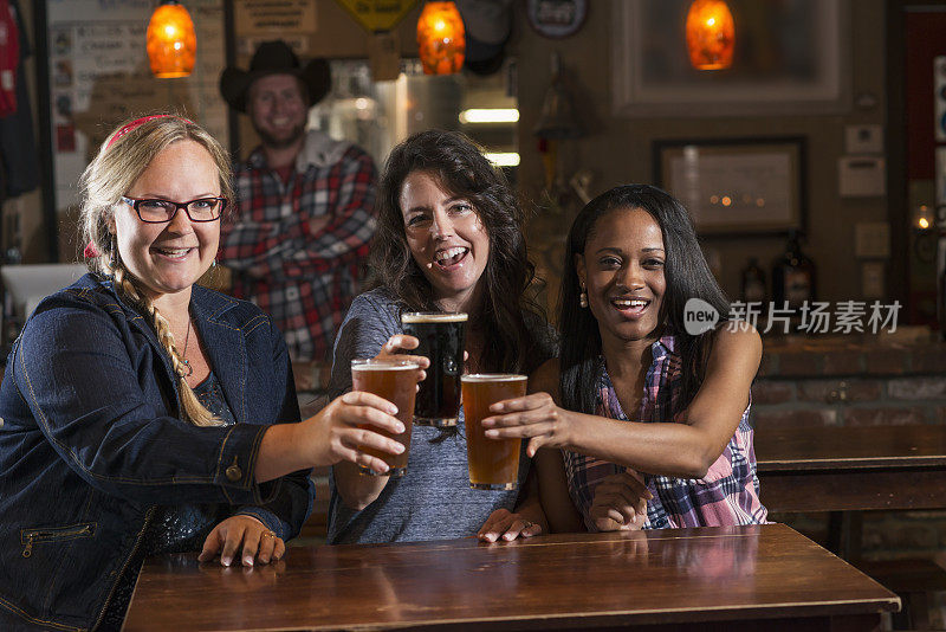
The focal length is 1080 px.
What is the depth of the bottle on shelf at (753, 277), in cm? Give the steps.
Edges: (753, 257), (753, 302)
Real span ≈ 21.7 cm
Span in pixels = 302 - 257 = 45 px
Distance = focal length * real span / span in pixels = 1080 * 21.7 / 45 = 520.8 cm
